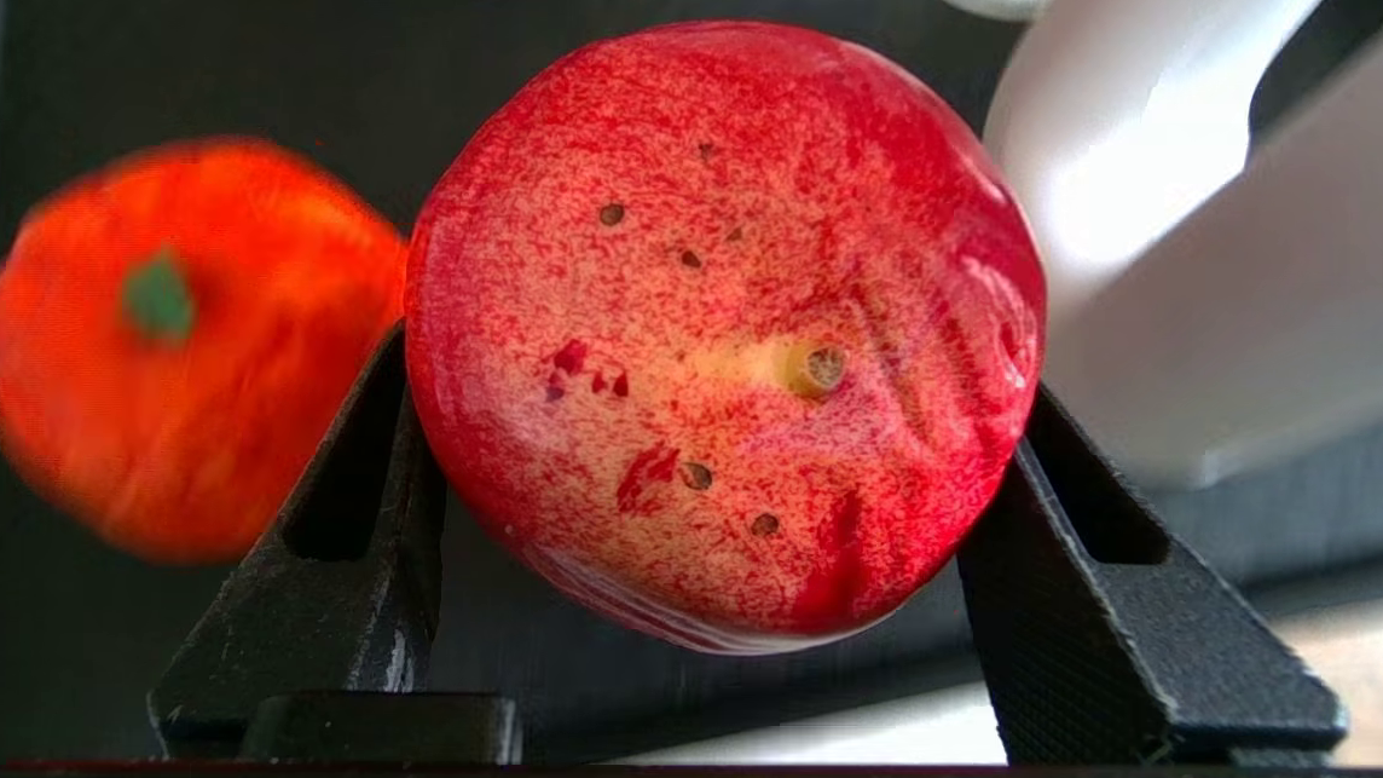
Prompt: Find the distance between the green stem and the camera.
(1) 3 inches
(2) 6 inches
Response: 2

